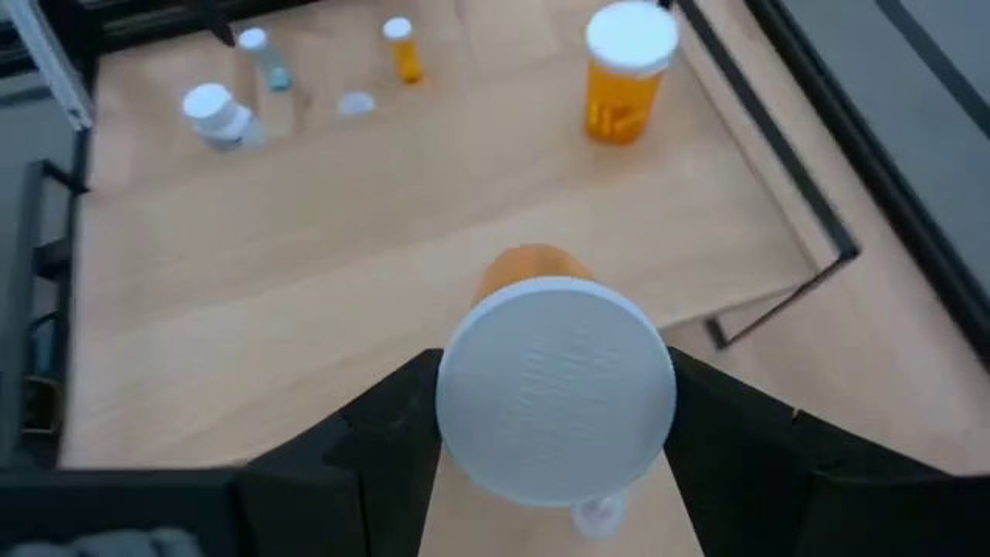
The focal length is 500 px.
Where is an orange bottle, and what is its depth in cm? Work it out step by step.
Location: (630, 36)
Opposite edges: (588, 71), (662, 71)
Size in pixels = 662 - 588 = 74 px
Real size ≈ 3.7 cm
Depth = focal length · real size / size in pixels = 500 · 3.7 / 74 = 25.0 cm
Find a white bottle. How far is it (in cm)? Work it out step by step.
Location: (225, 123)
Opposite edges: (204, 139), (239, 104)
Size in pixels = √((239 - 204)² + (139 - 104)²) = 49 px
Real size ≈ 4.4 cm
Depth = focal length · real size / size in pixels = 500 · 4.4 / 49 = 44.9 cm
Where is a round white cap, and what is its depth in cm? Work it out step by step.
Location: (559, 387)
Opposite edges: (556, 277), (556, 505)
Size in pixels = 505 - 277 = 228 px
Real size ≈ 4.0 cm
Depth = focal length · real size / size in pixels = 500 · 4.0 / 228 = 8.8 cm
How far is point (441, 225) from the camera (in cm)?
28.5
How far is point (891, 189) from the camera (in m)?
0.411
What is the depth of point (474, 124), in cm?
31.1
